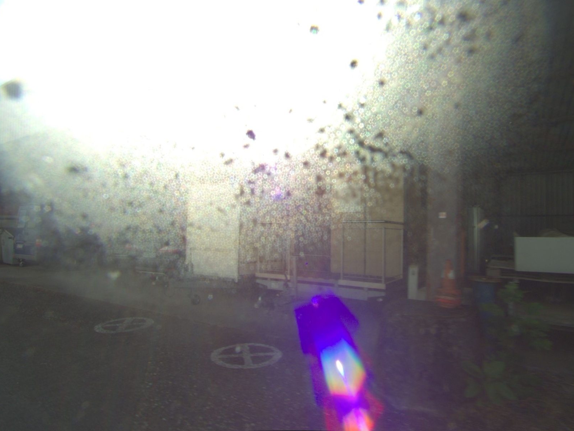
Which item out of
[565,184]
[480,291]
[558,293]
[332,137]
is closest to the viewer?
[558,293]

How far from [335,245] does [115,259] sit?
7959 millimetres

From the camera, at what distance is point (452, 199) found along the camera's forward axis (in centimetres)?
381

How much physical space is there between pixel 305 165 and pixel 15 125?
29.2ft

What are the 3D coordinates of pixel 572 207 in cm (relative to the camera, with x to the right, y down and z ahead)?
(1180, -33, 1440)

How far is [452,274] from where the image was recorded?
3422mm

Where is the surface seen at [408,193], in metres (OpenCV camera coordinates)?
(2.09, -0.36, 6.05)

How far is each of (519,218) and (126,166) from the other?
20186mm

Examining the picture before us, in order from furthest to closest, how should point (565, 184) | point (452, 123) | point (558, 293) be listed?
point (565, 184) > point (558, 293) > point (452, 123)

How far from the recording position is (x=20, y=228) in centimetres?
1239

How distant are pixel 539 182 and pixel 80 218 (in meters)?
18.5

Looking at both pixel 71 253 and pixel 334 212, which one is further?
pixel 71 253

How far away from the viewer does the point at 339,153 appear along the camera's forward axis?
6842 millimetres

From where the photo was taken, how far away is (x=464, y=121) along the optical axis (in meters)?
4.08

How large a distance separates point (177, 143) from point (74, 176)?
43.1 feet

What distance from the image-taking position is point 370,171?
21.1 ft

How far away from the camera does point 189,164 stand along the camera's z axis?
1871cm

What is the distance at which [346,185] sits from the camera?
6.70 meters

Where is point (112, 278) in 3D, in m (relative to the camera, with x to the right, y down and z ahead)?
(-5.10, 1.77, 10.34)

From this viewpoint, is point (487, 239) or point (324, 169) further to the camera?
point (487, 239)

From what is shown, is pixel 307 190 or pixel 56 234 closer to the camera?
pixel 307 190

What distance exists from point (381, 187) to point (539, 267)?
3019 mm

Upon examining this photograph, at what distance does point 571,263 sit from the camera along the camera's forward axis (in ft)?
11.4
